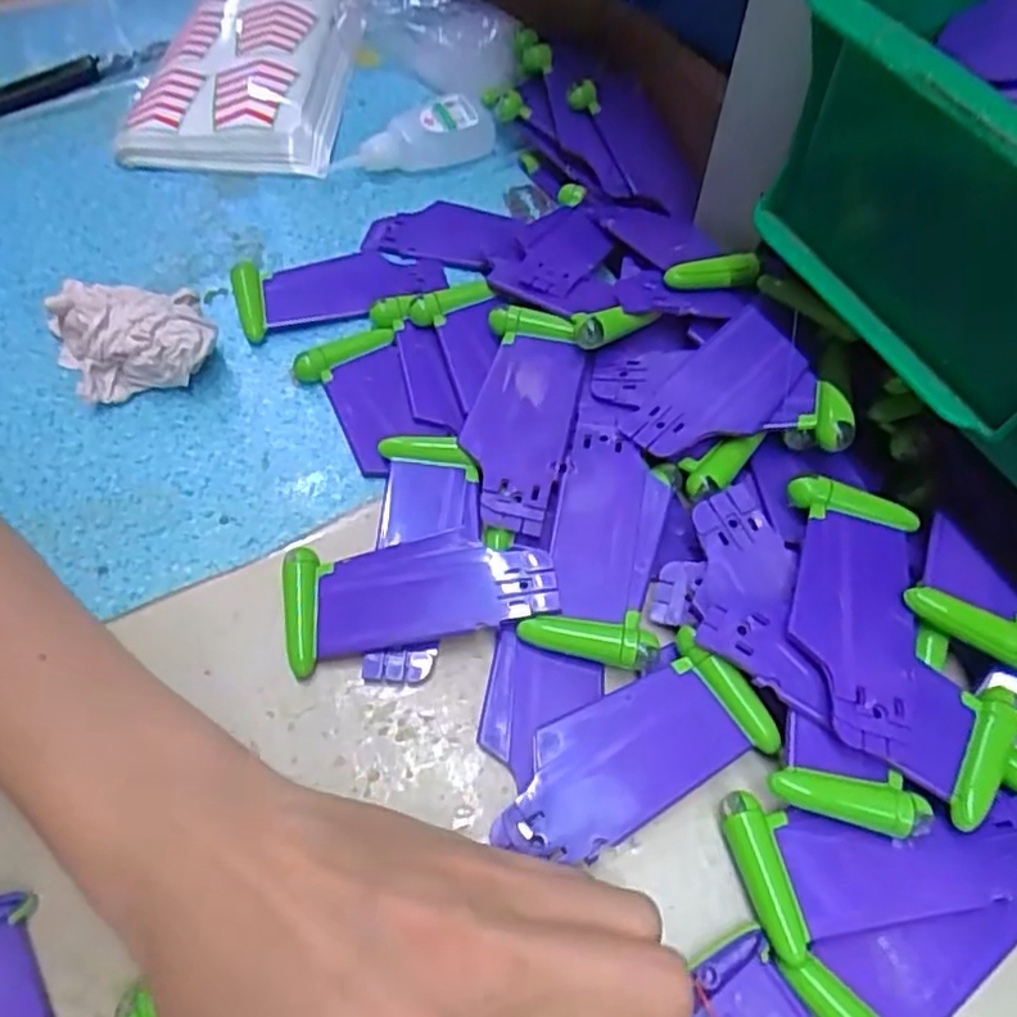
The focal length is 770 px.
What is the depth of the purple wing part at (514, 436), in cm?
28.4
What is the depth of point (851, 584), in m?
0.23
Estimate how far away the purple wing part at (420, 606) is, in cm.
26.0
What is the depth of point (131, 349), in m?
0.29
